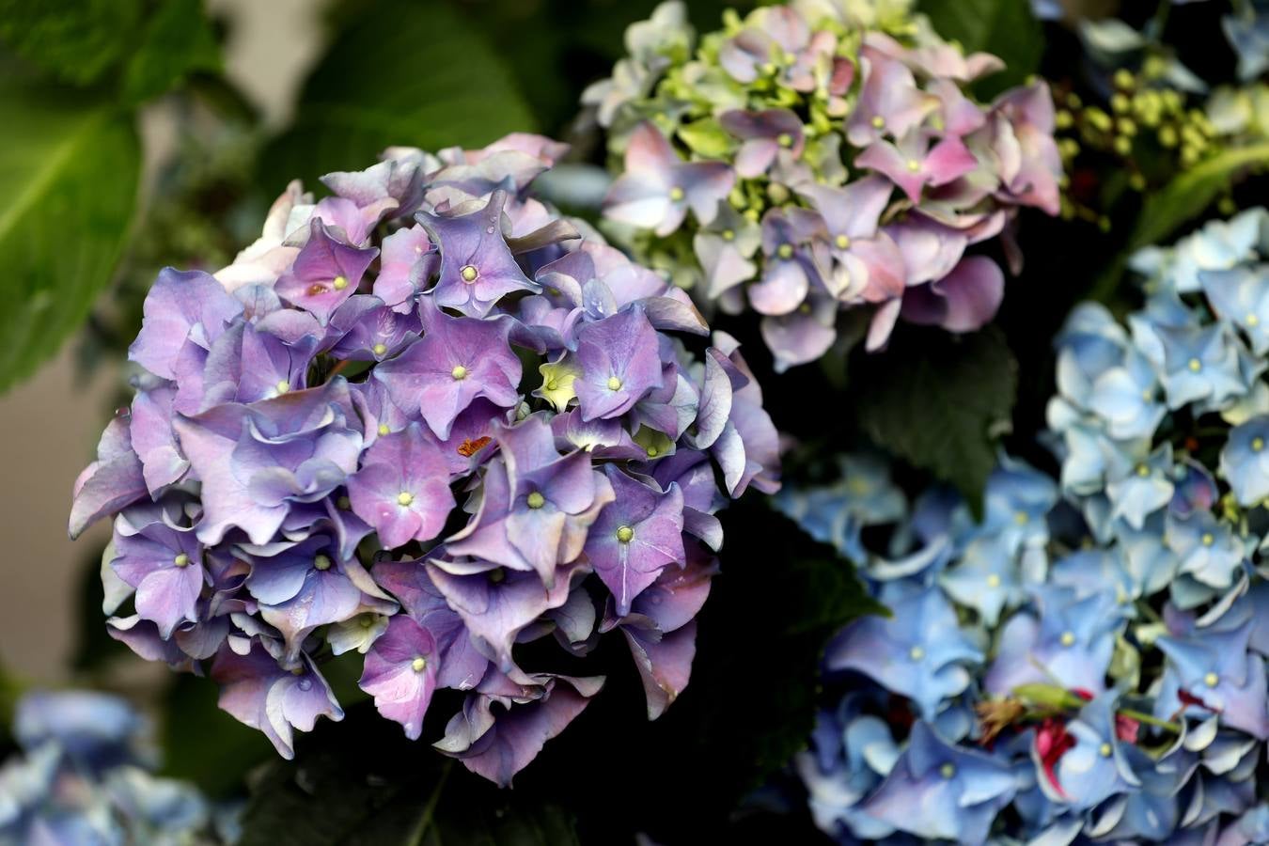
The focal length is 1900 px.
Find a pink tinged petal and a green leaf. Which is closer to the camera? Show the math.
Pink tinged petal: pixel (402, 674), depth ≈ 43.2 cm
Green leaf: pixel (943, 405), depth ≈ 53.2 cm
Comparison: 43.2 < 53.2
Answer: pink tinged petal
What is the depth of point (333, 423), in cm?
42.3
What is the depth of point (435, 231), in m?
0.440
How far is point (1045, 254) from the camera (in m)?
0.577
